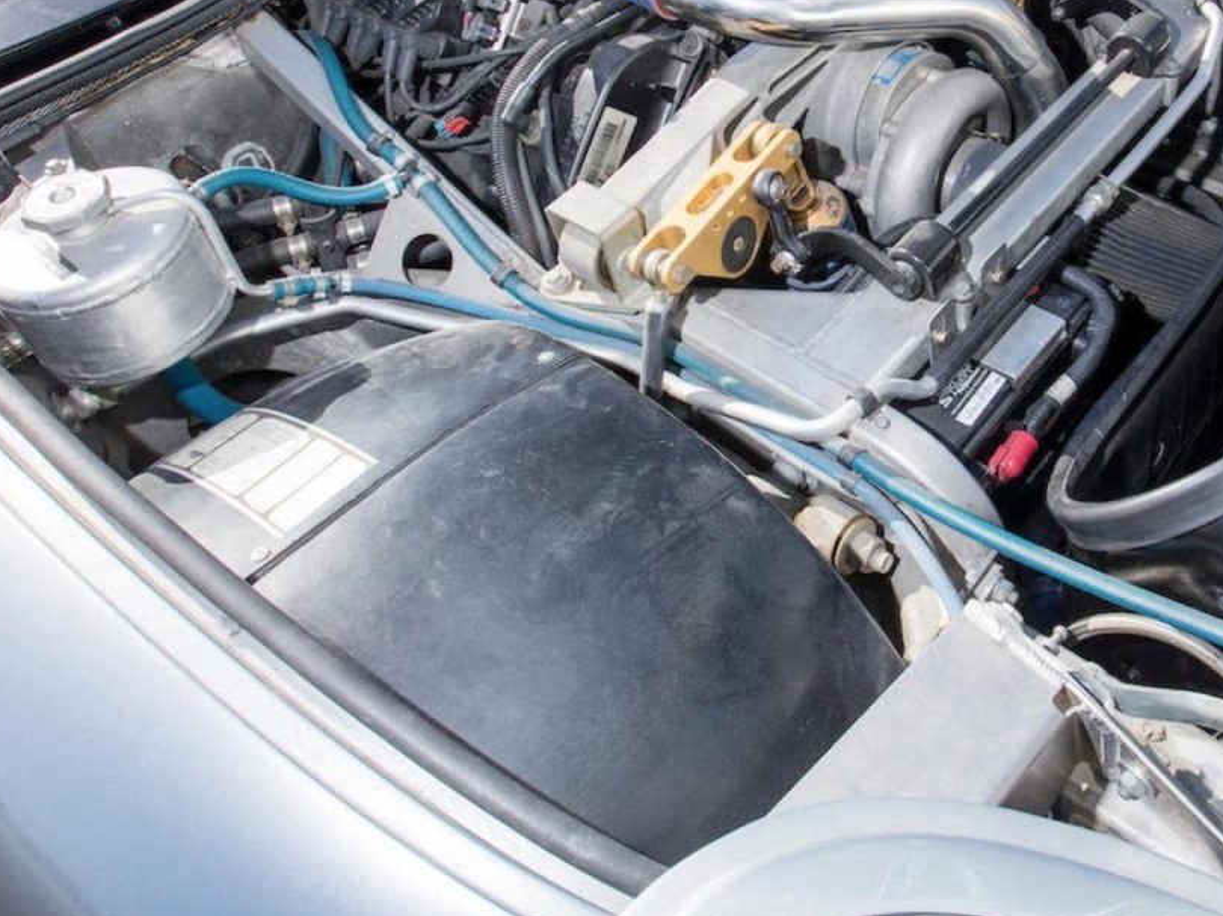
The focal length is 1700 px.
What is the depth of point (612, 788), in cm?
115.3
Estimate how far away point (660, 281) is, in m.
1.397
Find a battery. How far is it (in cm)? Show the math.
Location: (1003, 371)
Endpoints: (939, 439), (1078, 296)
Span in pixels = √((1078 − 939)² + (439 − 296)²) = 199 px
Real span ≈ 16.1 cm
Distance from the camera = focal length × real span / span in pixels = 1700 × 16.1 / 199 = 137.5 cm
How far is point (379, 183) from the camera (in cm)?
155.4
